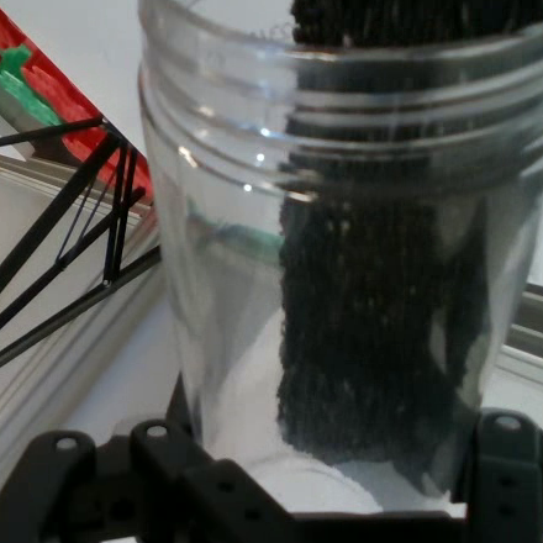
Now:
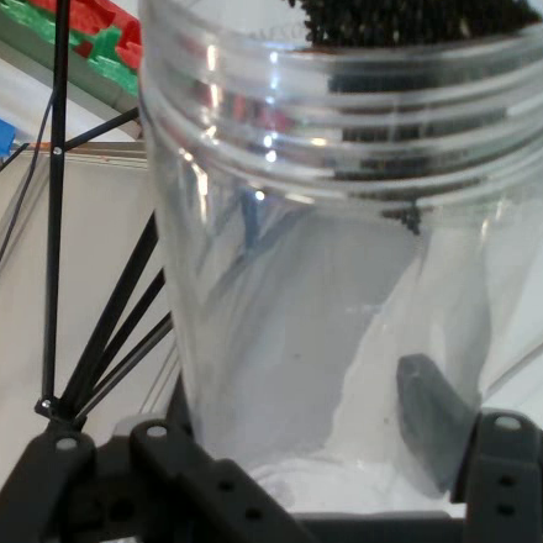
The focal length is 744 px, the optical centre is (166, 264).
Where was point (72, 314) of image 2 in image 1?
out of view
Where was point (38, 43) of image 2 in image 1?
out of view
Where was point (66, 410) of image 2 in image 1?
out of view
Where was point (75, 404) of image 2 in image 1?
out of view
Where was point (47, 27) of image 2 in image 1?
out of view
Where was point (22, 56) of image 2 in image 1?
out of view
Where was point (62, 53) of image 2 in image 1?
out of view
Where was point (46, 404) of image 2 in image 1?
out of view
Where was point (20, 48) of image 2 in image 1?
out of view
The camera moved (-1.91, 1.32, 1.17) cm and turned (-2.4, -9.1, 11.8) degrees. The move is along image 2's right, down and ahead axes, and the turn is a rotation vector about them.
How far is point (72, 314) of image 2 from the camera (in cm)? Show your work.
Match in image 1: out of view, so can't triangulate
Depth ≈ 189.6 cm
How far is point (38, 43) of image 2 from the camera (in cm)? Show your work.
Match in image 1: out of view, so can't triangulate
Depth ≈ 107.0 cm
